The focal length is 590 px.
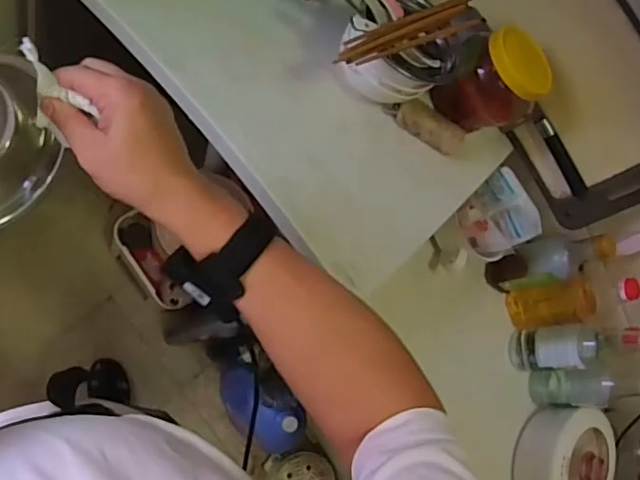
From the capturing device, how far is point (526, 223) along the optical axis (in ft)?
2.731

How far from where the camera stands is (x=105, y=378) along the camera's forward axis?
4.065ft

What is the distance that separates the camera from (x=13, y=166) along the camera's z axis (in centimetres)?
40.5

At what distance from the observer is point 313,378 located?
39.7 centimetres

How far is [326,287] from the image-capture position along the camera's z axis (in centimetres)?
40.0

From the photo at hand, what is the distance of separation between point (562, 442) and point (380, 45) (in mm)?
633

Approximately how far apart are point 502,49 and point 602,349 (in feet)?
1.556

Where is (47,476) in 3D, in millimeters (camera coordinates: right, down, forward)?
(-167, 148, 316)

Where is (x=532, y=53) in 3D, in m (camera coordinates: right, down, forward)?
(0.287, -0.242, 0.691)

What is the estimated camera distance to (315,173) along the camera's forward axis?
666 millimetres

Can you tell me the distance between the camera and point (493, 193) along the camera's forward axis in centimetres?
84.9

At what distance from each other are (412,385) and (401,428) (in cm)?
3.5

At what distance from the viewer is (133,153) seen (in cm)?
37.7

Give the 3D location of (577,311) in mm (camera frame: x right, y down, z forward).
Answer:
(415, 86, 858)

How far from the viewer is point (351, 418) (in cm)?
39.4
